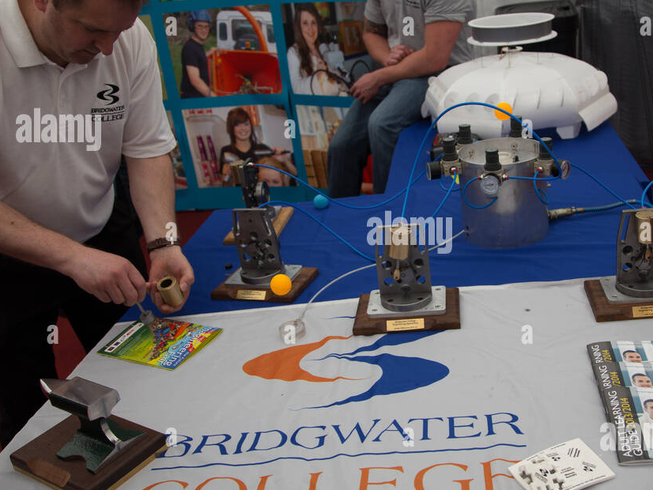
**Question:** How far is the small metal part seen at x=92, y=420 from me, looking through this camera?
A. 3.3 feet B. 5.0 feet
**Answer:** B. 5.0 feet

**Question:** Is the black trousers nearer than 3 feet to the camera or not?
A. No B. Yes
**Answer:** A. No

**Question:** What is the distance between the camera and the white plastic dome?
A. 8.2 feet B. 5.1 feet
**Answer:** A. 8.2 feet

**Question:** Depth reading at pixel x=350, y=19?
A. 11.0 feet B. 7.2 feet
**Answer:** A. 11.0 feet

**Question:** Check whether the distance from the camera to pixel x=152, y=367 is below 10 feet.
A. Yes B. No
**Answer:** A. Yes

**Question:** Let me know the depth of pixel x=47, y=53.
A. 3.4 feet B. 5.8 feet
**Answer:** B. 5.8 feet

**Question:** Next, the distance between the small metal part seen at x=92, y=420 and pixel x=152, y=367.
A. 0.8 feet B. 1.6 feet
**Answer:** A. 0.8 feet

